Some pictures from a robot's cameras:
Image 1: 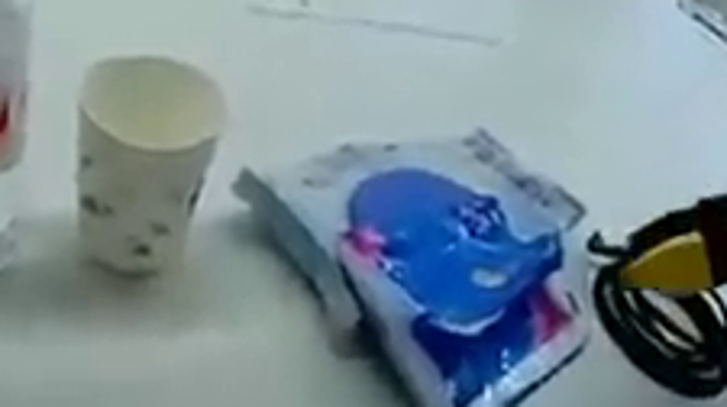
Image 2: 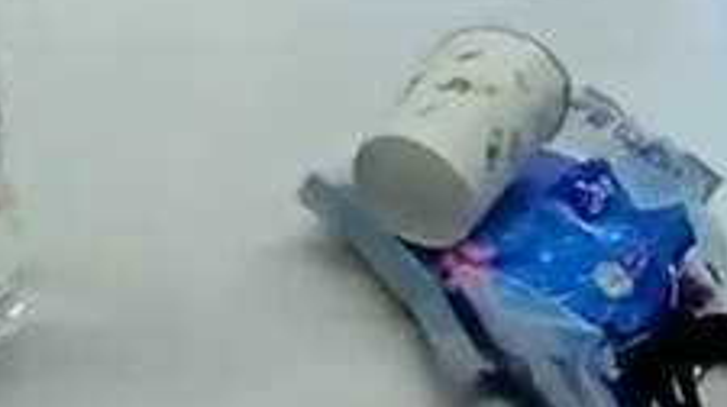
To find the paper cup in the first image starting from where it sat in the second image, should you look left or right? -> Left
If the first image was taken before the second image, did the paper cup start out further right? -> No
